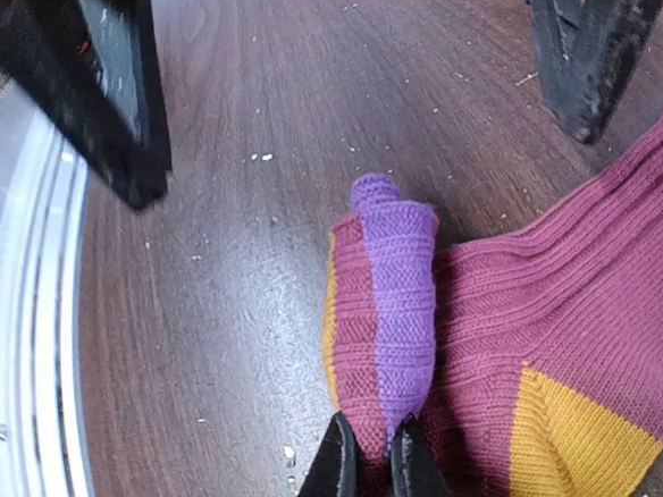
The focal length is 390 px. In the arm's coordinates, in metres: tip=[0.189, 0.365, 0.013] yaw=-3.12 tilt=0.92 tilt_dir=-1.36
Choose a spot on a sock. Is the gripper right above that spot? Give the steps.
Sock: at (579, 320)
Going straight down, the gripper lands at: (375, 428)
Error right in the image ≈ 0.058 m
Error up in the image ≈ 0.025 m
Image right, in the arm's axes = (cos(yaw), sin(yaw)) = (cos(-3.12), sin(-3.12)) = (-1.000, -0.022)
Image up, in the arm's axes = (-sin(yaw), cos(yaw)) = (0.022, -1.000)
Move = error right × image right + error up × image up = 0.058 × (-1.000, -0.022) + 0.025 × (0.022, -1.000) = (-0.057, -0.026) m
New position = tip + move = (0.189, 0.365) + (-0.057, -0.026) = (0.132, 0.339) m
Distance to move = √((-0.057)² + (-0.026)²) = 0.063 m
Lined up (within 0.02 m)? 0.063 ≥ 0.02, so no
